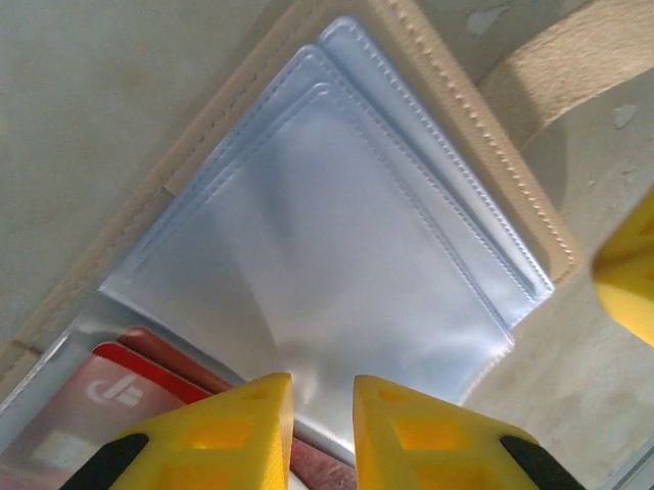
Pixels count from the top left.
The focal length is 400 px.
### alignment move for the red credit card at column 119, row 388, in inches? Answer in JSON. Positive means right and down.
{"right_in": -1.8, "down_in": -0.2}

